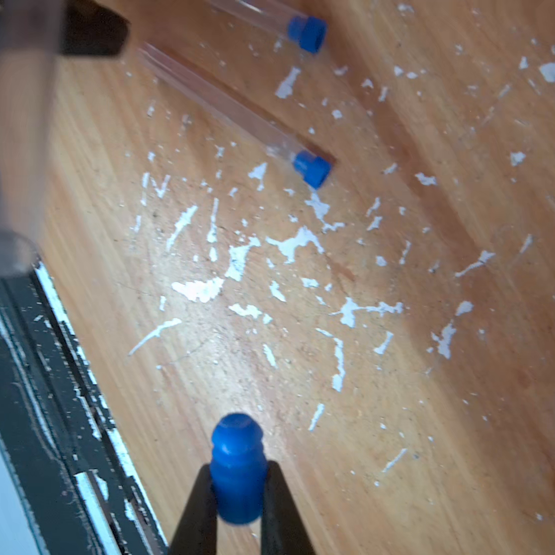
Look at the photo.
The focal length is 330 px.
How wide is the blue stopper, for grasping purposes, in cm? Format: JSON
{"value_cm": 1.5}
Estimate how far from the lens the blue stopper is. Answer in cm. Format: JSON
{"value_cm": 8.4}
